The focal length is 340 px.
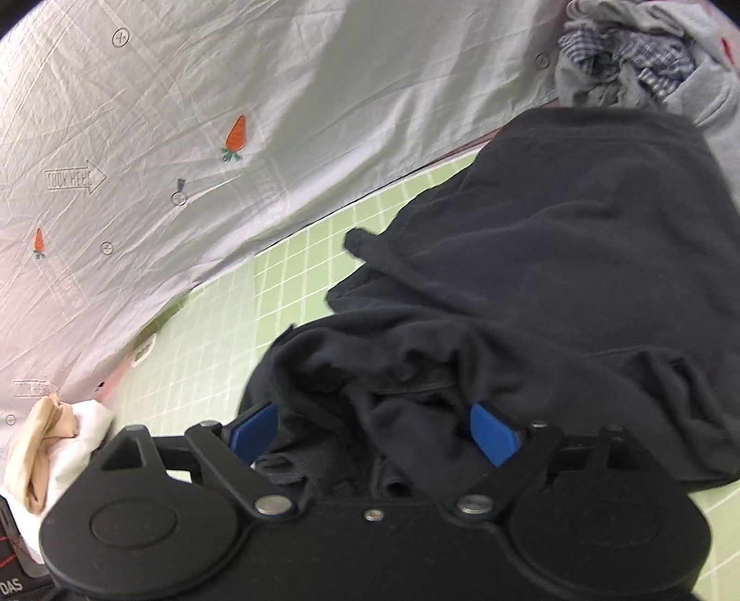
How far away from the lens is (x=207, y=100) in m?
0.40

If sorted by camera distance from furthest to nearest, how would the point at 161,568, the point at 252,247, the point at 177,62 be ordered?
the point at 252,247 > the point at 177,62 > the point at 161,568

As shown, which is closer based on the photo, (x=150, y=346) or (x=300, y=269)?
(x=300, y=269)

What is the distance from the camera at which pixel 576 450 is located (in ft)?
0.25

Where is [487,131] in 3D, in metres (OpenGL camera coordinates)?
(0.173, 0.308, -0.478)

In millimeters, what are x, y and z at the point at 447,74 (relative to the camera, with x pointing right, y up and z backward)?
(102, 369, -413)

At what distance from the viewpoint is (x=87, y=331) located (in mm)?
613

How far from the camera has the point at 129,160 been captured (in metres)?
0.45

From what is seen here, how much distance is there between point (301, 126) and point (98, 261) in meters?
0.53

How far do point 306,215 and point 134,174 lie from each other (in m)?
0.34

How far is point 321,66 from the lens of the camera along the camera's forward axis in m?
0.39

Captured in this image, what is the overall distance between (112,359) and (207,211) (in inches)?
18.16

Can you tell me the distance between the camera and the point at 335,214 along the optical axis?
52.3 cm

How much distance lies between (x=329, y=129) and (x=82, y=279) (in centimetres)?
63.8

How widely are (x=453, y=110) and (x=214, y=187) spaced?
0.42 metres

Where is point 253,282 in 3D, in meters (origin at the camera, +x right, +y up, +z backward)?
(-0.201, 0.064, -0.528)

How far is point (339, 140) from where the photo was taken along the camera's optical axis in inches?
19.44

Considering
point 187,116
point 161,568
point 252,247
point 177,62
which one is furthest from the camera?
point 252,247

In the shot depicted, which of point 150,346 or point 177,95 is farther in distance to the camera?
point 150,346

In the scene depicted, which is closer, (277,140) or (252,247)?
(277,140)

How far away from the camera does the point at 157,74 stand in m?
0.34

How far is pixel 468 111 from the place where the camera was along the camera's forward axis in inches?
17.98

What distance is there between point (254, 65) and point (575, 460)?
0.55 m
